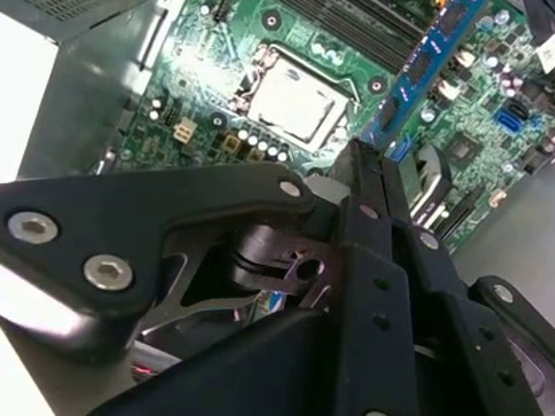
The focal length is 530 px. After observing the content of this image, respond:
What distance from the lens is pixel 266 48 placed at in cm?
32.5

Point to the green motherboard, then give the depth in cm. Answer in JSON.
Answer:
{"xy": [224, 82], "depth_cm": 34.2}

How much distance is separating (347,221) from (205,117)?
0.255 m

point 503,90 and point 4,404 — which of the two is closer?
point 4,404

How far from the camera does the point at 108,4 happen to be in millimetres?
247

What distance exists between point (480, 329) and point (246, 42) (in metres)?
0.271

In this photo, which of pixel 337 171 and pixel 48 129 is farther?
pixel 48 129

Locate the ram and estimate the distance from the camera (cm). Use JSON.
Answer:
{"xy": [450, 22], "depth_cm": 15.9}

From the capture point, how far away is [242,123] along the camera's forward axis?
1.162 feet

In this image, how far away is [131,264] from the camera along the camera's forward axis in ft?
0.249

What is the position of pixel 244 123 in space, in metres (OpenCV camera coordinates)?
(-0.021, -0.056, 0.354)

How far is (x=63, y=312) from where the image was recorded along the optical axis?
0.068 meters

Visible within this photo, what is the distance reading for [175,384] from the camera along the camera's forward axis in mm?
66

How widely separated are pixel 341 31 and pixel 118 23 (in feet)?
0.418

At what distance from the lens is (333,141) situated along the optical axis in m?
0.350

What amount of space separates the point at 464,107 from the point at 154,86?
0.199 m

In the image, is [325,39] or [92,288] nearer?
[92,288]

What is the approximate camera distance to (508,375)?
8.3 cm

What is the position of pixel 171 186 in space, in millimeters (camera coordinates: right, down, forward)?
(-18, -4, 96)
